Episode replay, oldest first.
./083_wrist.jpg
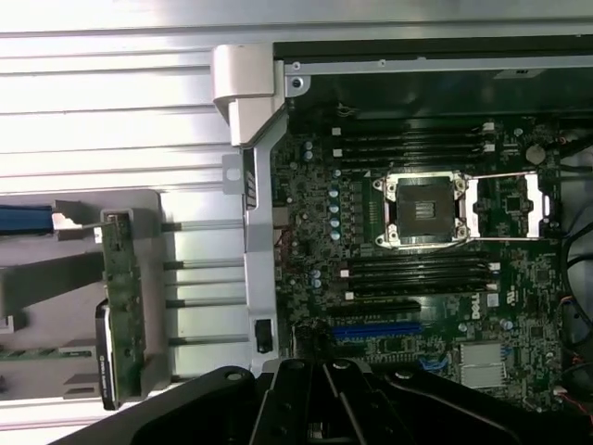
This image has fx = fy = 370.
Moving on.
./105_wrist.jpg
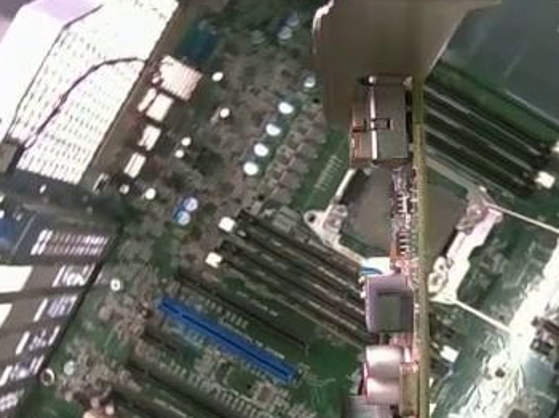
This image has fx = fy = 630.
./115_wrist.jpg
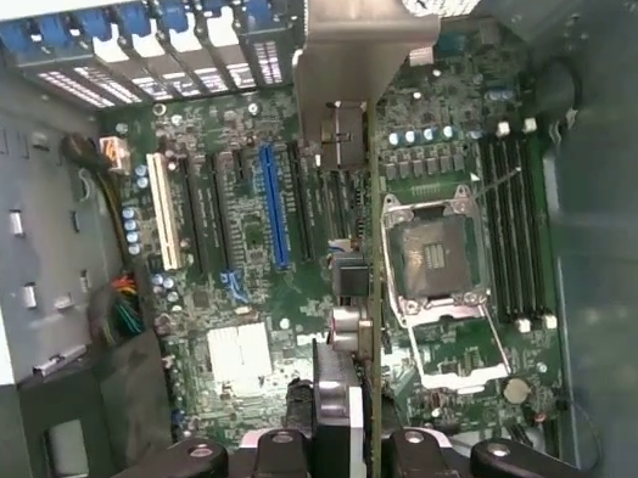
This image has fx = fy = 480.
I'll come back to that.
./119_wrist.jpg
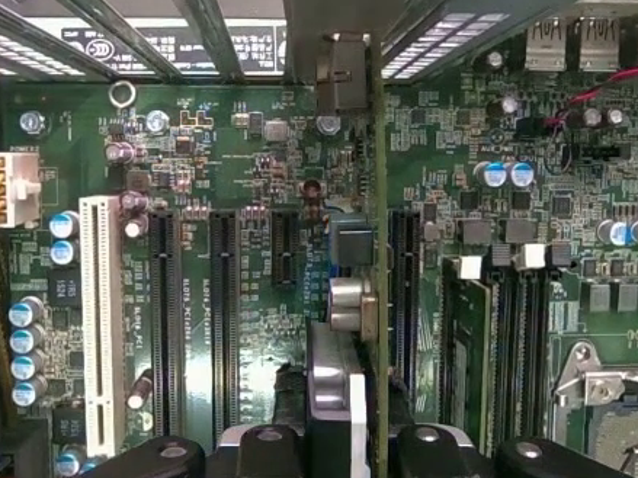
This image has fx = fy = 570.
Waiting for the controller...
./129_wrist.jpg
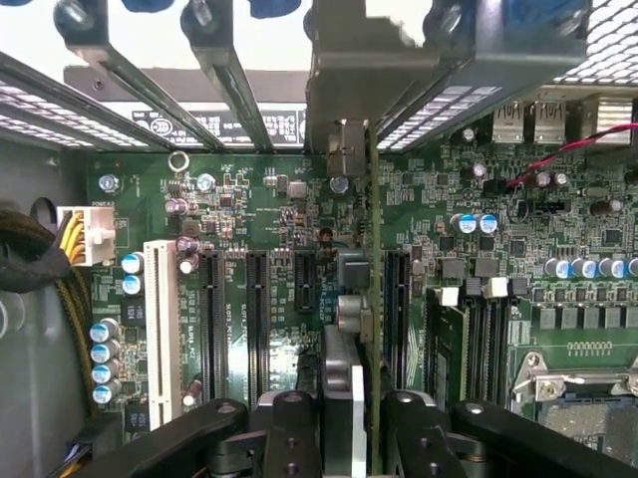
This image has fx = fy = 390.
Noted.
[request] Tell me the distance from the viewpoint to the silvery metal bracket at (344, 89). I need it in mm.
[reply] It's about 86 millimeters away.
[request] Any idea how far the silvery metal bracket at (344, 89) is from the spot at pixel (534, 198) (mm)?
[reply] It comes to 132 millimeters.
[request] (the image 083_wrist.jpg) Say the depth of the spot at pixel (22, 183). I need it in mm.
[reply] Looks like 370 millimeters.
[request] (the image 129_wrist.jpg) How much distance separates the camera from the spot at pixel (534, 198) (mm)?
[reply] It's 178 millimeters away.
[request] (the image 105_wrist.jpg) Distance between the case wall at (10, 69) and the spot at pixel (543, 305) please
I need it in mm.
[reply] It comes to 259 millimeters.
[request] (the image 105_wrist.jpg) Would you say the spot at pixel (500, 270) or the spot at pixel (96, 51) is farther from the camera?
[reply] Farther: the spot at pixel (500, 270)
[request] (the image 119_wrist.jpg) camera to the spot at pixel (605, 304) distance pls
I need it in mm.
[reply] Depth: 202 millimeters.
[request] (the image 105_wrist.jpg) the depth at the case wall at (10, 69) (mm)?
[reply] Estimated at 244 millimeters.
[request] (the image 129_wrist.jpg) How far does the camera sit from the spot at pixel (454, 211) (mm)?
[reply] Around 177 millimeters.
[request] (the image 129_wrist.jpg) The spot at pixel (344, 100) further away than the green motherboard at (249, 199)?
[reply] nope
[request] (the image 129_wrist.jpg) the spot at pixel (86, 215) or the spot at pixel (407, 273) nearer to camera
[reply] Closer: the spot at pixel (86, 215)
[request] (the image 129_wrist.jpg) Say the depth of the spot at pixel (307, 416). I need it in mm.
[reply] Close to 95 millimeters.
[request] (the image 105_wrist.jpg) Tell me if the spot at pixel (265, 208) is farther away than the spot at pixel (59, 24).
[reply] yep
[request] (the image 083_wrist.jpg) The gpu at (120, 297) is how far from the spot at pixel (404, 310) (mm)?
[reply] Roughly 263 millimeters in a straight line.
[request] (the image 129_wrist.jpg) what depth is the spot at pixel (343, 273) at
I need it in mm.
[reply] 120 millimeters.
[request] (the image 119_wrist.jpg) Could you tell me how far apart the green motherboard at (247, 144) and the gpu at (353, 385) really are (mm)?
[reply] The distance is about 104 millimeters.
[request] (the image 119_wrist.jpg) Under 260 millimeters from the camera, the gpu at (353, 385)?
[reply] yep
